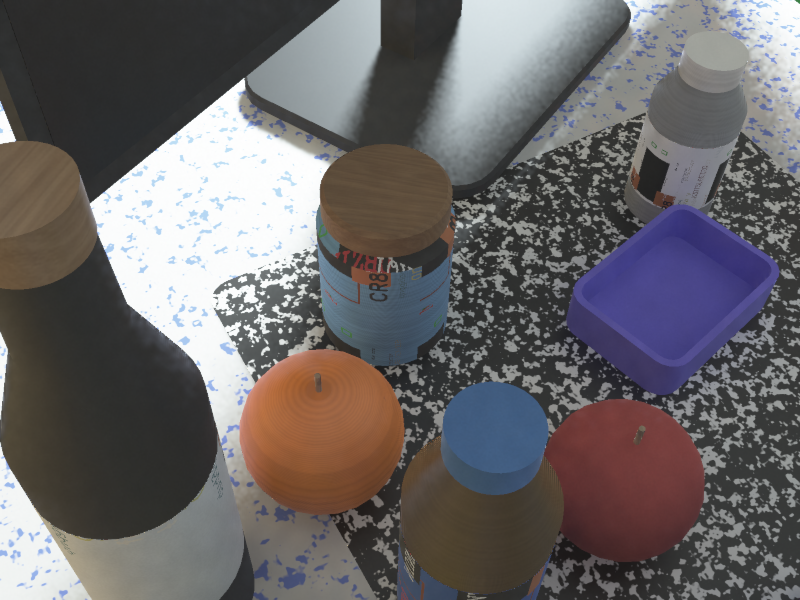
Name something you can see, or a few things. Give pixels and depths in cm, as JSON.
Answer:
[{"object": "bottle", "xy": [105, 406], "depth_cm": 25.0}]

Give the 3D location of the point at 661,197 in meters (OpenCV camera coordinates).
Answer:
(0.137, -0.054, 0.503)

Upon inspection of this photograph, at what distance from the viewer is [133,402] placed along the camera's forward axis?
0.838ft

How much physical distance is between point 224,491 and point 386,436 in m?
0.08

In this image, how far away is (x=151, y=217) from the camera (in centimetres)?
51.9

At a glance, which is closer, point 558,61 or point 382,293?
point 382,293

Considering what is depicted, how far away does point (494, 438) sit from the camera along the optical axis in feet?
0.89

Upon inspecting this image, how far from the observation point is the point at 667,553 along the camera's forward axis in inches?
15.96

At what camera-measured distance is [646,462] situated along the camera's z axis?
365mm

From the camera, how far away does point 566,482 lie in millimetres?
373

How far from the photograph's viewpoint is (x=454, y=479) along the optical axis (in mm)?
281

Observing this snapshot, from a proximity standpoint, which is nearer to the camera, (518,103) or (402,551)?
(402,551)

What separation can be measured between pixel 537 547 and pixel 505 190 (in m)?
0.28

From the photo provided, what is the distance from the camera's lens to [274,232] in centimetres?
51.4

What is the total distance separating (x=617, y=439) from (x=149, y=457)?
18.6 cm

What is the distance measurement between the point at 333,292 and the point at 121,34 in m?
0.14

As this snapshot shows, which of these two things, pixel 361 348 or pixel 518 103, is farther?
pixel 518 103

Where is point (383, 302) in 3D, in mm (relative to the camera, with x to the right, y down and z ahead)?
(-7, 1, 416)
